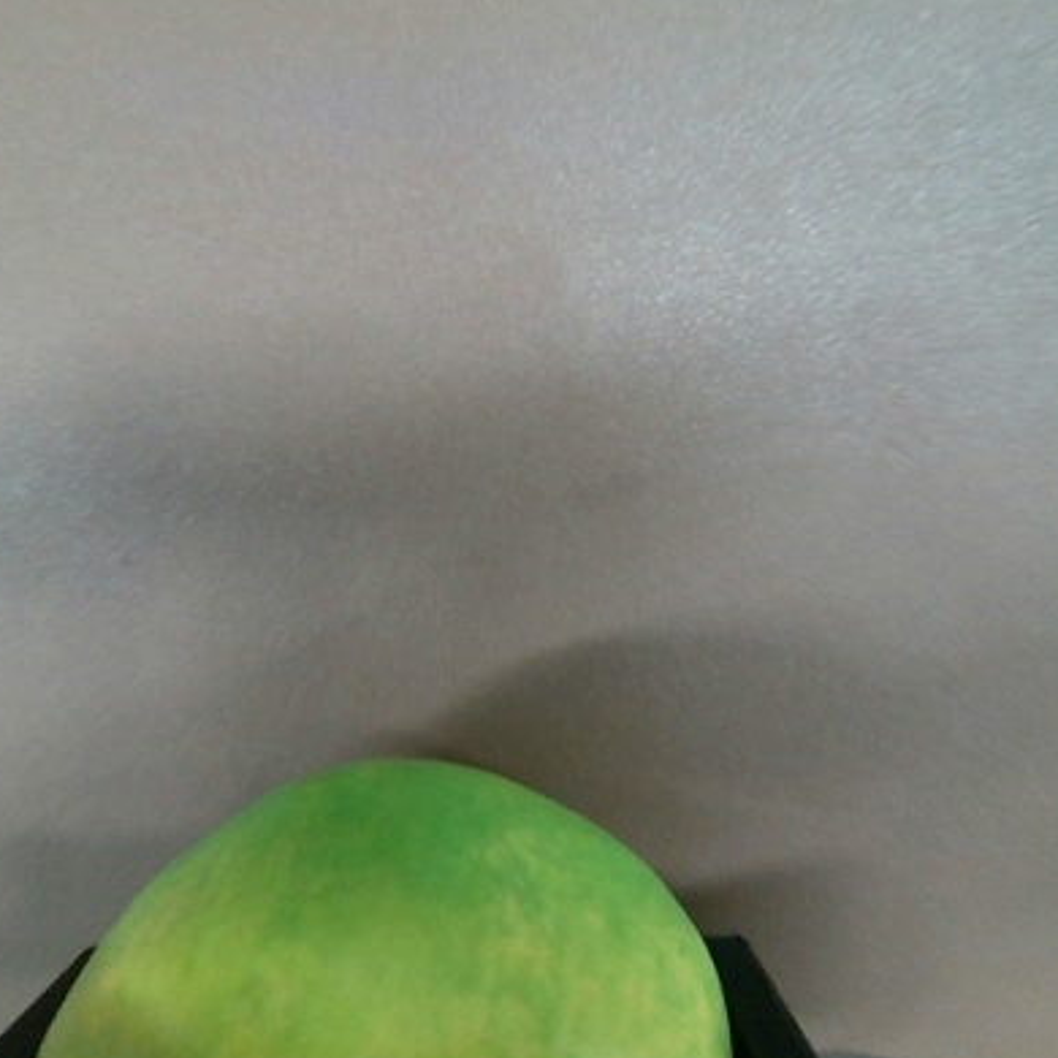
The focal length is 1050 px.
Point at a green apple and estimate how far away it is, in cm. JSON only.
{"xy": [410, 999], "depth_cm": 10.2}
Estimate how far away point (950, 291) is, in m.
0.147
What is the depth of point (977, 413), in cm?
15.1
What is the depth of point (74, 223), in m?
0.158
